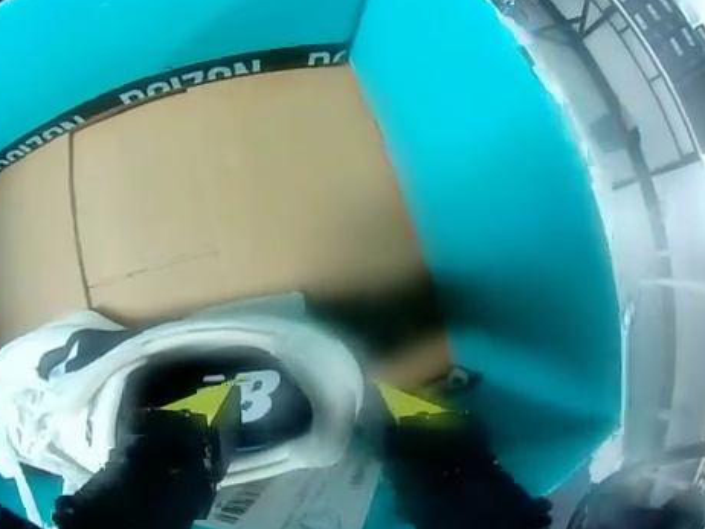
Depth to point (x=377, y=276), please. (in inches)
9.0in
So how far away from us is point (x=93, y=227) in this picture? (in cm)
18.2cm
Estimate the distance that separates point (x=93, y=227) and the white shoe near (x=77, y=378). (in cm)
13.8cm
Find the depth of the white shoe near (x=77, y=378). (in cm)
9.5cm
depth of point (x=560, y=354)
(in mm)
129mm
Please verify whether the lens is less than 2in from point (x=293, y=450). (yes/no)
No
